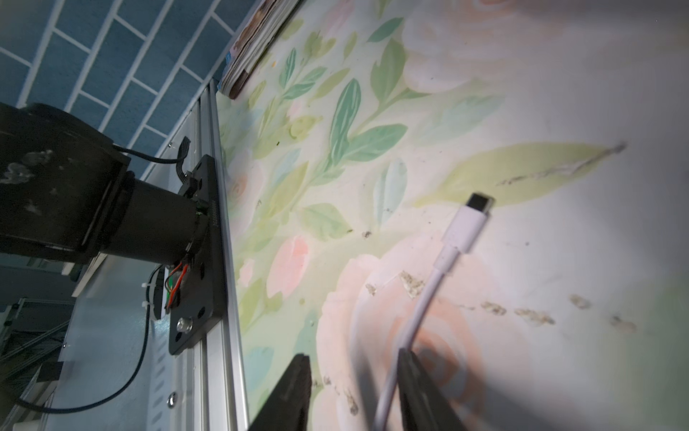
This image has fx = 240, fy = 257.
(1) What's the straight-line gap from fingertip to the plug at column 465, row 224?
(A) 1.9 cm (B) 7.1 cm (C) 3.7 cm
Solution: B
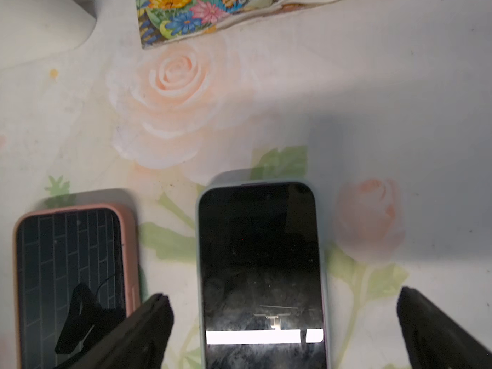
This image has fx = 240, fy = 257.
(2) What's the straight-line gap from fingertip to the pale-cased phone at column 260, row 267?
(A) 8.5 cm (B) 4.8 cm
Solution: B
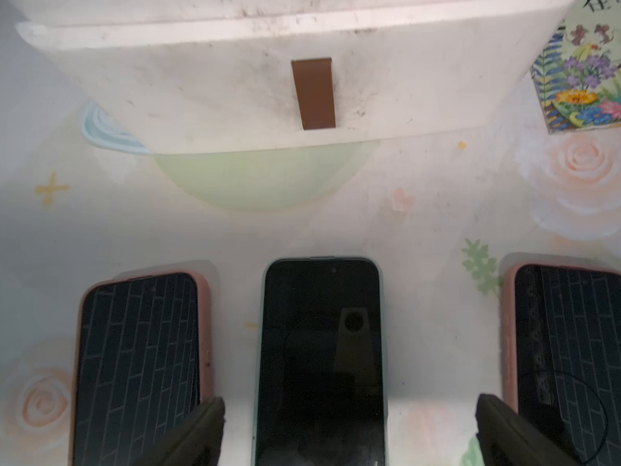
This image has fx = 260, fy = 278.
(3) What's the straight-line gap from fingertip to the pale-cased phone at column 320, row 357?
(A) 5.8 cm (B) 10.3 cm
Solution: A
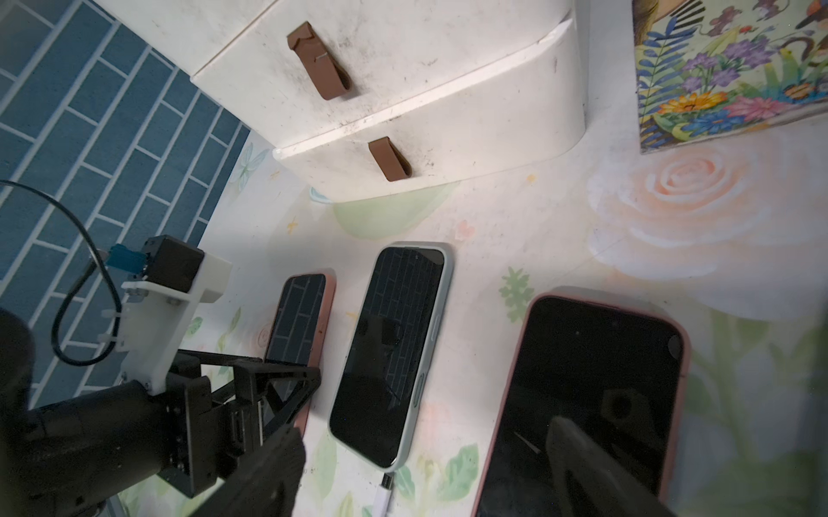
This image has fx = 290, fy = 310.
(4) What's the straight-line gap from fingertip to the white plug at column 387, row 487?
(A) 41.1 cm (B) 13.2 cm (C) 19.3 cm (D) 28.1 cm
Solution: B
